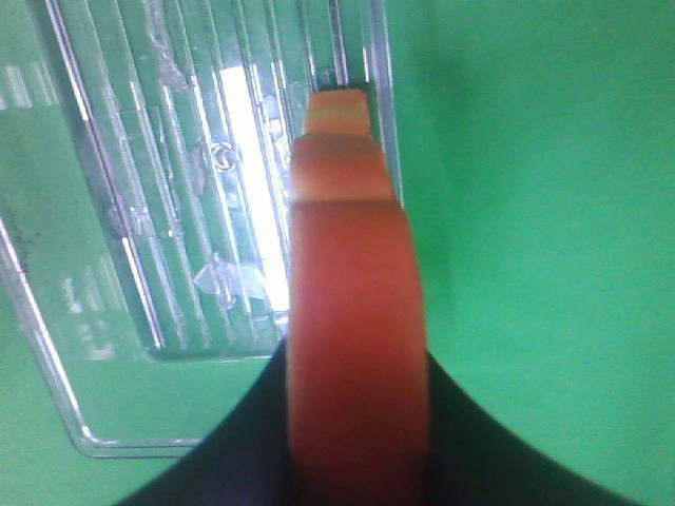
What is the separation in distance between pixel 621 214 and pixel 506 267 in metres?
0.05

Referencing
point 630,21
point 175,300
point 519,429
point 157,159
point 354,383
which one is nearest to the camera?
point 354,383

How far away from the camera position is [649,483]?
257 millimetres

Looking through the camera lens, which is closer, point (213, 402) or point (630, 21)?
point (630, 21)

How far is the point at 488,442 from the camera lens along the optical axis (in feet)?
0.24

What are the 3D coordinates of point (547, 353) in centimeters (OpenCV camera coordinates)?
(9.3, 5.3, 23.4)

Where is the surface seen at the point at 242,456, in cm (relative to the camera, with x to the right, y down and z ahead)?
(-1.3, 3.0, 7.3)

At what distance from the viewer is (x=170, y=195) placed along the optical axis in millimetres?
211

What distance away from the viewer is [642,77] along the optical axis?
186mm

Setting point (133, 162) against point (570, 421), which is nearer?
point (133, 162)

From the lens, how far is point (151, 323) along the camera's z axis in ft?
0.79

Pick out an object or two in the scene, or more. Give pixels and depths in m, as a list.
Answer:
- orange crust (352, 317): 0.073 m

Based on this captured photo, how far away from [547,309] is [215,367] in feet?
0.49

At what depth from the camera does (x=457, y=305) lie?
23.0 centimetres

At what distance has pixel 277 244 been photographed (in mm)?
215

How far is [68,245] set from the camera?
8.97 inches

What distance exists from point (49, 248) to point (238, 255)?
85 mm

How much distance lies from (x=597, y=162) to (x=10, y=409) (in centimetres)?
30.7
